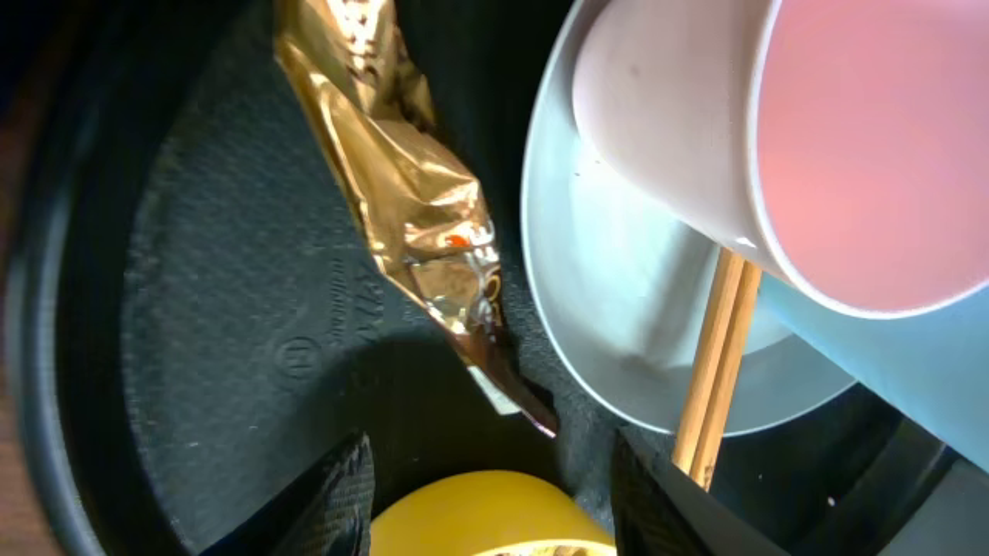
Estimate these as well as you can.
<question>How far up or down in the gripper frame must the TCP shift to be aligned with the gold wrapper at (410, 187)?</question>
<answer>3.9 centimetres up</answer>
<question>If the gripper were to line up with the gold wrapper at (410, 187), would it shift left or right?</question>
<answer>Left</answer>
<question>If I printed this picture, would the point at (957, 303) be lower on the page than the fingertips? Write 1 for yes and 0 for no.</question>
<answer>0</answer>
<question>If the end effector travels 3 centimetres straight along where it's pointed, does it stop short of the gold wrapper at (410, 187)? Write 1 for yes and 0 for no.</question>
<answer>1</answer>
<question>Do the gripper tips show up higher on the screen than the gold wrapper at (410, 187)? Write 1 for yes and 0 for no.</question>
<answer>0</answer>
